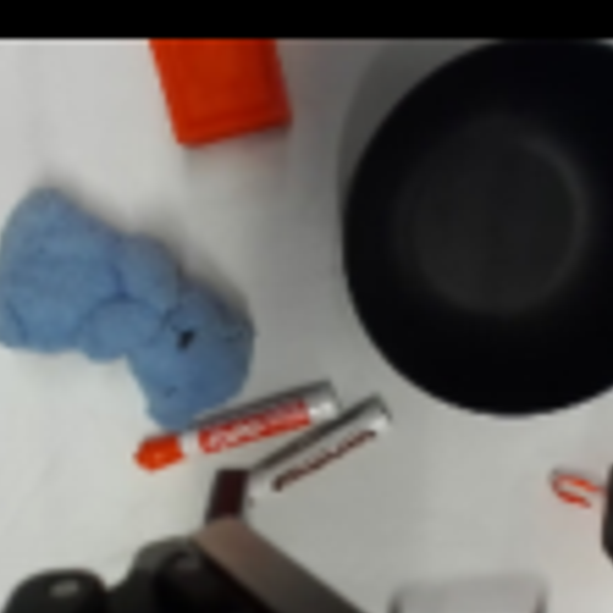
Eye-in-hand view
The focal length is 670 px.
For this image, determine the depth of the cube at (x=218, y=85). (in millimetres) 321 millimetres
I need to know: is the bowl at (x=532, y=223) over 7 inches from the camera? yes
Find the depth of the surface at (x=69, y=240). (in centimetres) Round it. 33 centimetres
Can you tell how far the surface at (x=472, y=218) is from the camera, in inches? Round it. 15 inches
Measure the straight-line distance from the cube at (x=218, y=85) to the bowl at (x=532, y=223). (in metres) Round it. 0.18 metres
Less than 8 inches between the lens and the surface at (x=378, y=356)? no
